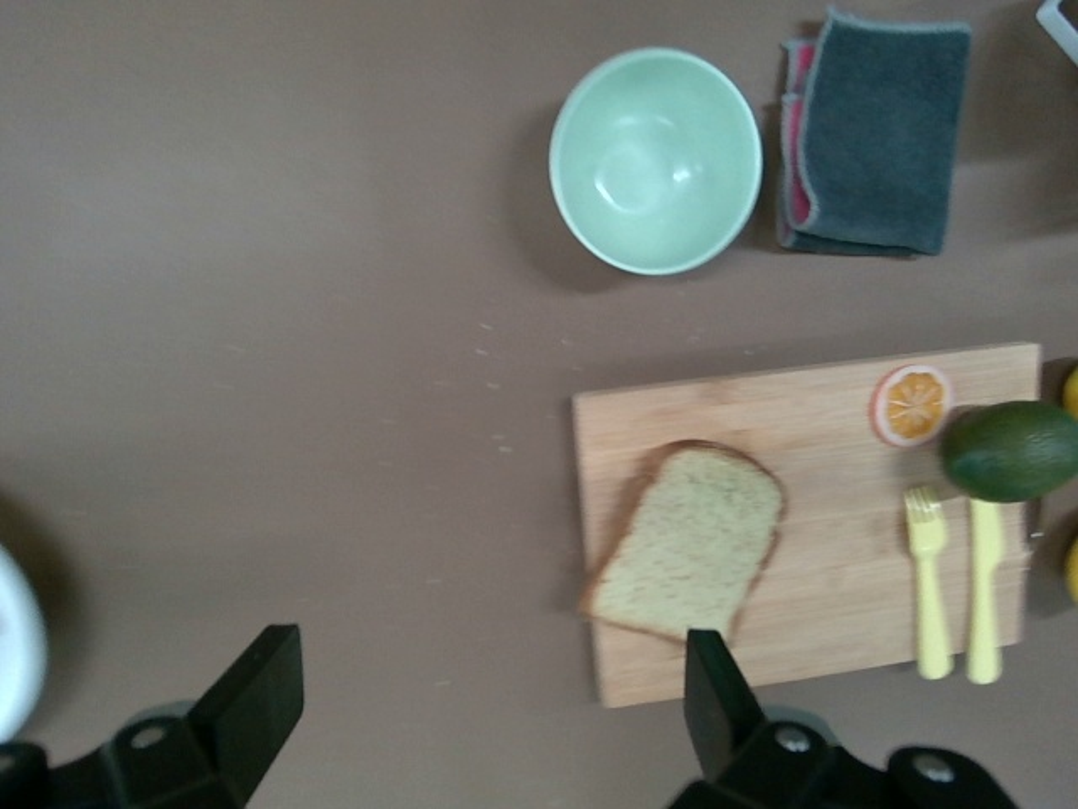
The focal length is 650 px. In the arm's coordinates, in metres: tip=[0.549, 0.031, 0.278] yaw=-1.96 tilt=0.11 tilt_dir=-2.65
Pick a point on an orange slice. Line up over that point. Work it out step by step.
Orange slice: pixel (912, 400)
Where the gripper would land: (488, 420)
Error right in the picture ≈ 0.292 m
Error up in the picture ≈ 0.006 m
Picture right, in the arm's axes = (cos(yaw), sin(yaw)) = (cos(-1.96), sin(-1.96)) = (-0.379, -0.925)
Picture up, in the arm's axes = (-sin(yaw), cos(yaw)) = (0.925, -0.379)
Move = error right * picture right + error up * picture up = 0.292 * (-0.379, -0.925) + 0.006 * (0.925, -0.379) = (-0.105, -0.272) m
Target = tip + move = (0.549, 0.031) + (-0.105, -0.272) = (0.444, -0.241) m
Distance to move = sqrt((-0.105)^2 + (-0.272)^2) = 0.292 m
Lined up before moving (within 0.02 m)? 0.292 >= 0.02, so no
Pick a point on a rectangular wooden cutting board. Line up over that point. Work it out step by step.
Rectangular wooden cutting board: pixel (829, 607)
Where the gripper would land: (488, 420)
Error right in the picture ≈ 0.249 m
Error up in the picture ≈ -0.151 m
Picture right, in the arm's axes = (cos(yaw), sin(yaw)) = (cos(-1.96), sin(-1.96)) = (-0.379, -0.925)
Picture up, in the arm's axes = (-sin(yaw), cos(yaw)) = (0.925, -0.379)
Move = error right * picture right + error up * picture up = 0.249 * (-0.379, -0.925) + (-0.151) * (0.925, -0.379) = (-0.234, -0.173) m
Target = tip + move = (0.549, 0.031) + (-0.234, -0.173) = (0.315, -0.142) m
Distance to move = sqrt((-0.234)^2 + (-0.173)^2) = 0.291 m
Lined up before moving (within 0.02 m)? 0.291 >= 0.02, so no
